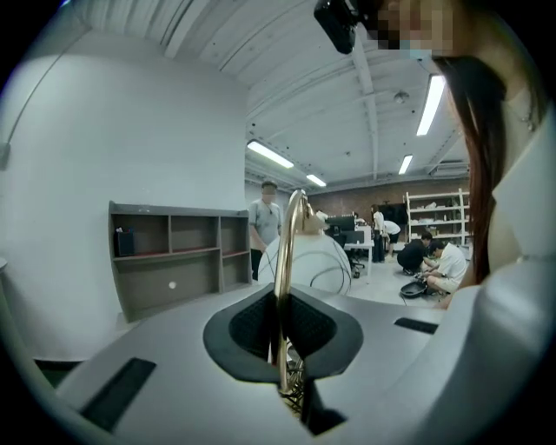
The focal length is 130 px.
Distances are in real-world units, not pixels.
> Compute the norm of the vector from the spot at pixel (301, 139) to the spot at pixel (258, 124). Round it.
90 centimetres
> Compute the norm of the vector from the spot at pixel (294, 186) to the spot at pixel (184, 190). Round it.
431 centimetres
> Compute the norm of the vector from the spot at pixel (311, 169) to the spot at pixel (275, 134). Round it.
184 centimetres
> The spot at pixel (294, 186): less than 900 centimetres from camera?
yes
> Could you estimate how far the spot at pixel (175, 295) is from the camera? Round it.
64 centimetres
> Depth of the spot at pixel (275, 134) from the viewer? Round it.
213 centimetres
